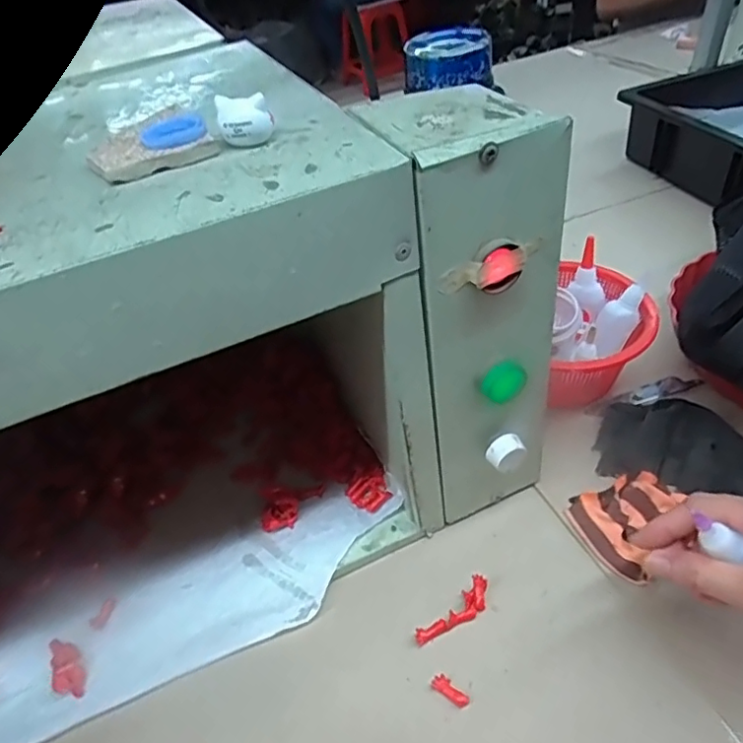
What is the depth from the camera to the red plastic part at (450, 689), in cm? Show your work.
Edge pixels: (432, 678), (468, 704)
Actual span across the view ≈ 2.8 cm
Apparent span = √((468 − 432)² + (704 − 678)²) = 44 px
Focal length ≈ 580 px
Distance = focal length × actual span / apparent span = 580 × 2.8 / 44 = 36.9 cm
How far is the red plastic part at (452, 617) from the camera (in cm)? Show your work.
Edge pixels: (418, 645), (487, 581)
Actual span across the view ≈ 6.4 cm
Apparent span = √((487 − 418)² + (645 − 581)²) = 94 px
Distance = focal length × actual span / apparent span = 580 × 6.4 / 94 = 39.5 cm
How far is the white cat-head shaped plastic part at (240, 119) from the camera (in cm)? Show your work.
Edge pixels: (216, 120), (274, 120)
Actual span across the view ≈ 2.7 cm
Apparent span = 274 − 216 = 58 px
Distance = focal length × actual span / apparent span = 580 × 2.7 / 58 = 27.0 cm
